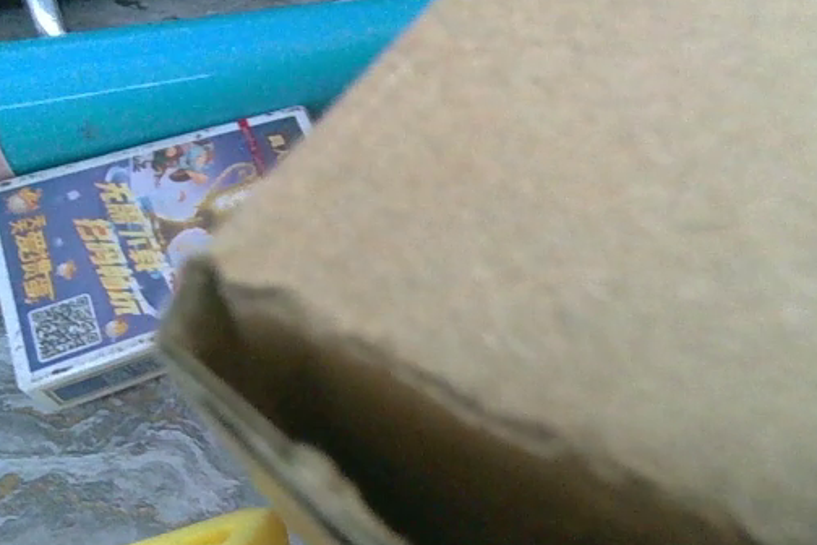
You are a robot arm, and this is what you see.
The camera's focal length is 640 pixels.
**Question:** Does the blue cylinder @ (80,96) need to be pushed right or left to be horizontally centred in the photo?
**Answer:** right

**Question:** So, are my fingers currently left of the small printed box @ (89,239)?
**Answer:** no

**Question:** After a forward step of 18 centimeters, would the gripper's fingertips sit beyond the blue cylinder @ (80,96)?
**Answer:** yes

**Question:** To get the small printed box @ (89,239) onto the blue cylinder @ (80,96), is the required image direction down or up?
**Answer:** up

